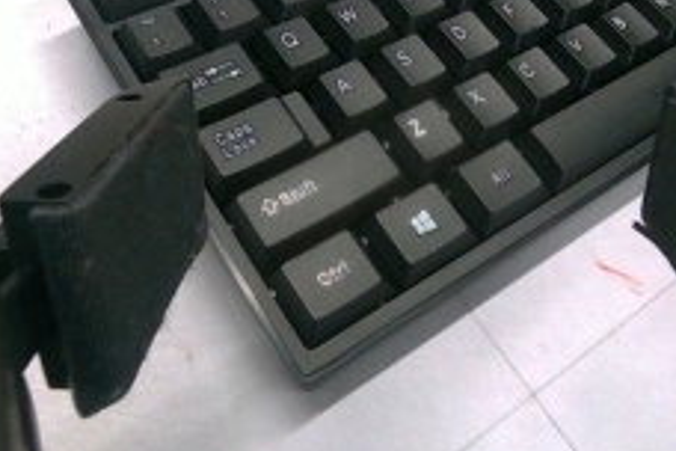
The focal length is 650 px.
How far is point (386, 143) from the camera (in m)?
0.16
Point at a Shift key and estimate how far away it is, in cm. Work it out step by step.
Location: (327, 191)
Edge pixels: (242, 238), (387, 157)
Apparent span = √((387 - 242)² + (238 - 157)²) = 166 px
Actual span ≈ 3.8 cm
Depth = focal length · actual span / apparent span = 650 · 3.8 / 166 = 14.9 cm
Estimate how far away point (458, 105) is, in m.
0.16
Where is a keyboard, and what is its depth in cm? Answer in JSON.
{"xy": [431, 25], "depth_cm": 17.9}
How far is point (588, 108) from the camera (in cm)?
17.1
